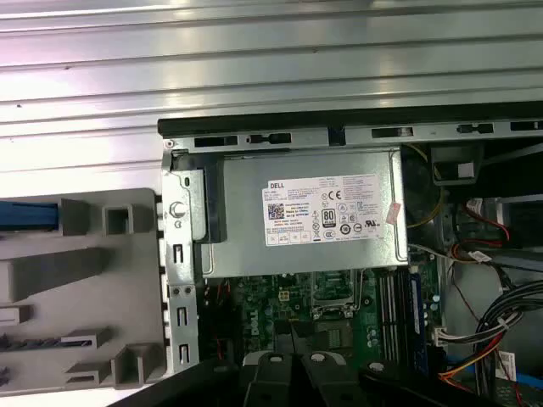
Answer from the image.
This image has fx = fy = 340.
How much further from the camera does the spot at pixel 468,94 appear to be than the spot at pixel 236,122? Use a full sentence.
Subtracting the depth of the spot at pixel 236,122 from that of the spot at pixel 468,94 gives 18.2 cm.
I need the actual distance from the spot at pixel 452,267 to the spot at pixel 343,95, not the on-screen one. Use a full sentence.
In the real scene, the spot at pixel 452,267 and the spot at pixel 343,95 are separated by 22.9 cm, point to point.
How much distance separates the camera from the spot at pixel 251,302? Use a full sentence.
Judging by eye, the spot at pixel 251,302 is 35.5 cm from the camera.
